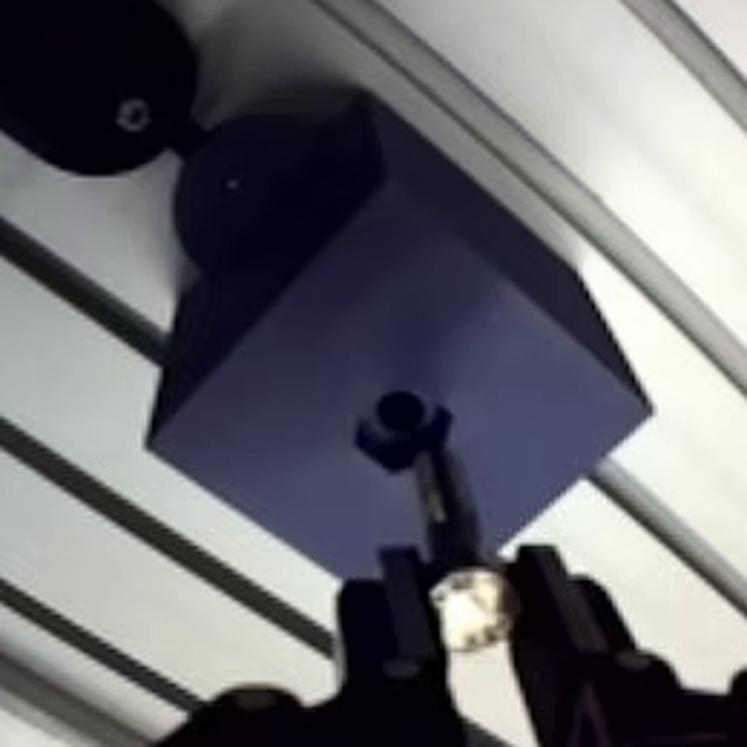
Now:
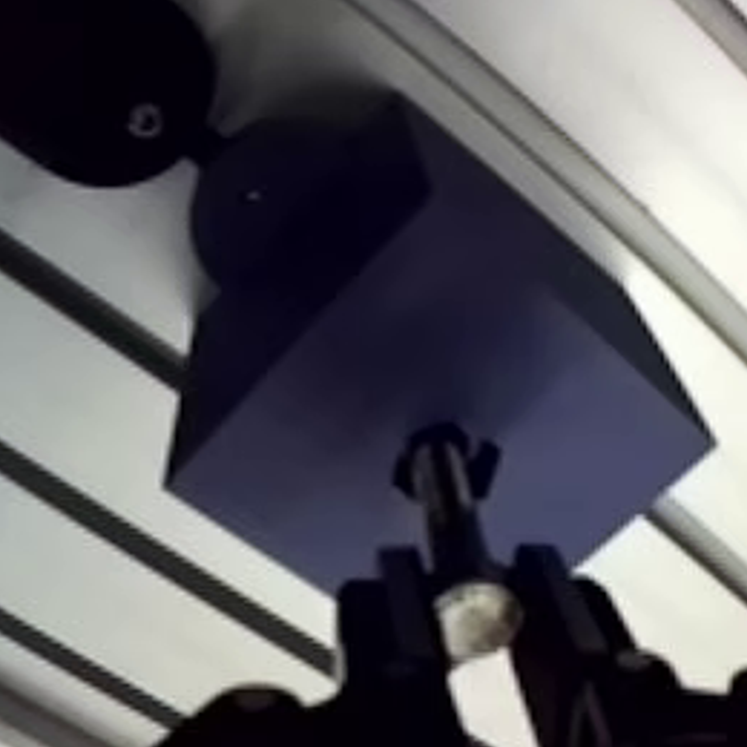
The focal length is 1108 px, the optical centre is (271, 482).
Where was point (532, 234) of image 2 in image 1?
[486, 219]
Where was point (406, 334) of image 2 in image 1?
[366, 308]
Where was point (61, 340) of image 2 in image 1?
[53, 318]
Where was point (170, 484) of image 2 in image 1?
[150, 446]
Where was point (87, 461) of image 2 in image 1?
[76, 432]
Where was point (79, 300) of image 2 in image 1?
[70, 281]
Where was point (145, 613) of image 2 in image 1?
[129, 578]
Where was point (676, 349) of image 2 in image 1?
[622, 325]
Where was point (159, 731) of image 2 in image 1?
[142, 693]
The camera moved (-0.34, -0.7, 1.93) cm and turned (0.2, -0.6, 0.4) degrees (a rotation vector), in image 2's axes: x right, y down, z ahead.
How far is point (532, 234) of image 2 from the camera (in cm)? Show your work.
Match in image 1: (486, 219)
Lens distortion: too large to triangulate
Estimated depth ≈ 20.2 cm
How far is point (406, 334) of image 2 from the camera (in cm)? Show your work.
Match in image 1: (366, 308)
Lens distortion: small
Corrected for the turn = (366, 308) rotated by (-0.2, 0.6, -0.4) degrees = (376, 311)
Parallax in x = 376 − 406 = -30 px
Pixels from centre = 376 − 271 = 105 px
Depth = (focal length × move right − pixels from centre × move ahead) ÷ parallax = (1108 × (-0.34) − 105 × 1.93) ÷ (-30) = (-376.72 − 202.65) ÷ (-30) = -579.37 ÷ (-30) = 19.3 cm
